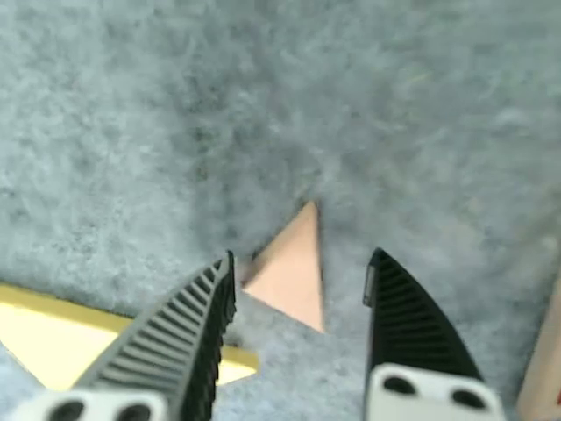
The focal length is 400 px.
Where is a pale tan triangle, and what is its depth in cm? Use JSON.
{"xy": [289, 267], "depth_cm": 13.5}
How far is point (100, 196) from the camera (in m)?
0.132
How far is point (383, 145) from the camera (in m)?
0.121
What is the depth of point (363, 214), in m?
0.134
